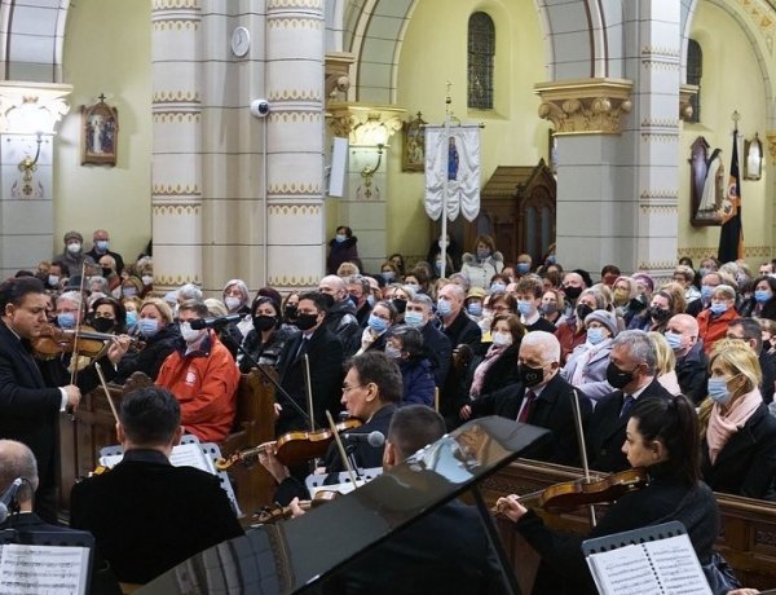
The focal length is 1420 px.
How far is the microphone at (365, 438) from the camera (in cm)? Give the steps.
Edge pixels: (344, 440), (385, 438)
True size parallel to the image plane ≈ 17.4 cm
Apparent size = √((385 − 344)² + (440 − 438)²) = 41 px
Depth = focal length × true size / apparent size = 1420 × 17.4 / 41 = 602.6 cm
